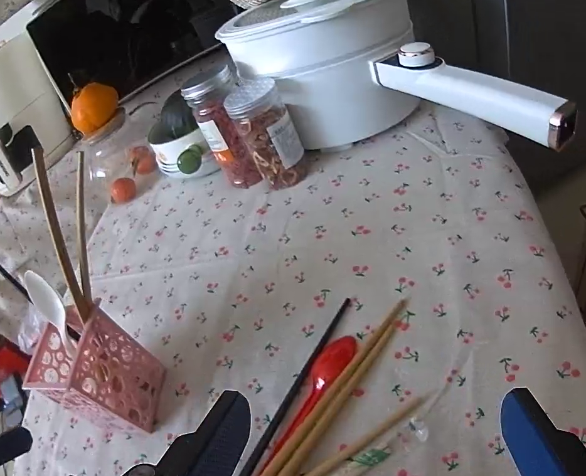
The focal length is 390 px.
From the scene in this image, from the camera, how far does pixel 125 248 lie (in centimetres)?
49.3

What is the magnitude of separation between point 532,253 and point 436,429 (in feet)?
0.529

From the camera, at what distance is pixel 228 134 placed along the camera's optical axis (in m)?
0.429

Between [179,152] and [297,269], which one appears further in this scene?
[179,152]

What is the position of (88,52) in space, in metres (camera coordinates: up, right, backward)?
(0.325, -0.368, -0.548)

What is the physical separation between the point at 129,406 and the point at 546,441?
0.297 metres

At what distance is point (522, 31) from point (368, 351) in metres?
0.500

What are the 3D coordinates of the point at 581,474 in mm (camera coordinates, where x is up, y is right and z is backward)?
(-49, 59, -53)

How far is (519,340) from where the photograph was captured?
0.222 meters

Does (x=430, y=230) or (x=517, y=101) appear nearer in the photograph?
(x=517, y=101)

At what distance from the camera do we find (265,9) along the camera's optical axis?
17.21 inches

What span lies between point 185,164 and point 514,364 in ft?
1.334

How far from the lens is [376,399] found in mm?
239

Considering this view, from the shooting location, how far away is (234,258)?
0.395 metres

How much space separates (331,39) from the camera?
0.349 metres

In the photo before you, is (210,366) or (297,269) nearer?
(210,366)

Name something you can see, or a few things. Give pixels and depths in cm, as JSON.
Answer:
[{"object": "red spoon", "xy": [328, 362], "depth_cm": 26.7}]

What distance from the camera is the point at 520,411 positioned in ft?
0.273
